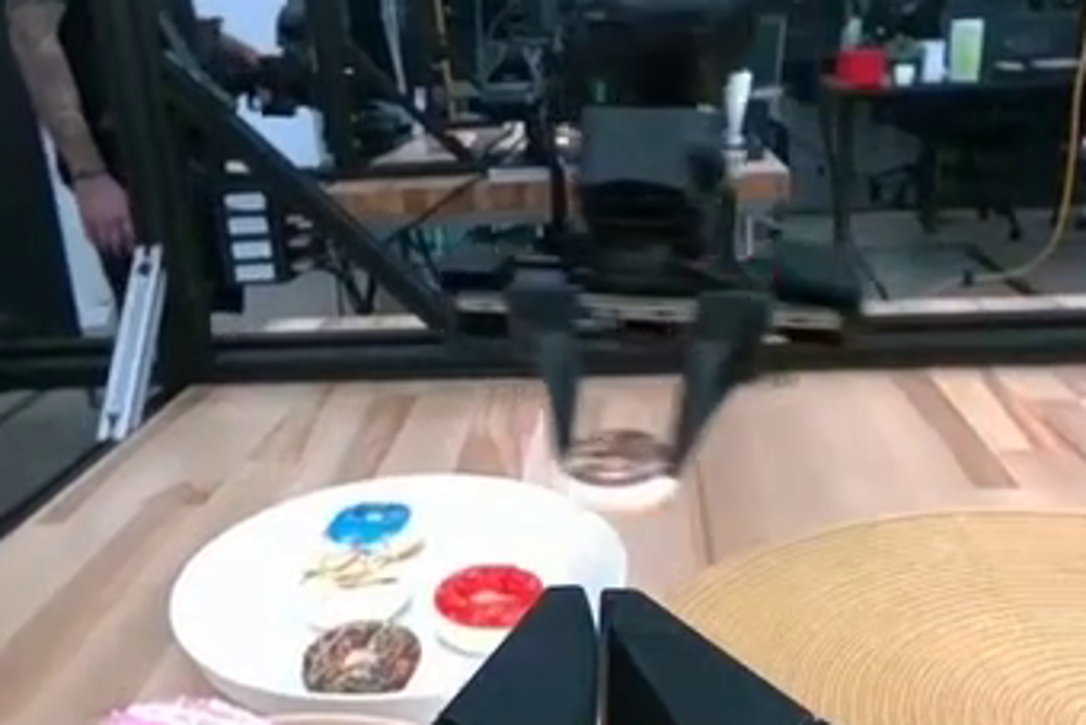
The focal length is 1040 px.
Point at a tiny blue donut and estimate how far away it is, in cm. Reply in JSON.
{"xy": [372, 522], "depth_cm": 49.8}
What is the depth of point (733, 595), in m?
0.46
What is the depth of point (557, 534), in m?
0.48
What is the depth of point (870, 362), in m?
0.75
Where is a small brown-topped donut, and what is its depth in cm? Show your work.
Location: (365, 653)
Opposite edges: (305, 656), (420, 656)
Apparent size = 420 - 305 = 115 px
True size ≈ 4.5 cm
Distance from the camera = focal length * true size / apparent size = 1040 * 4.5 / 115 = 40.7 cm
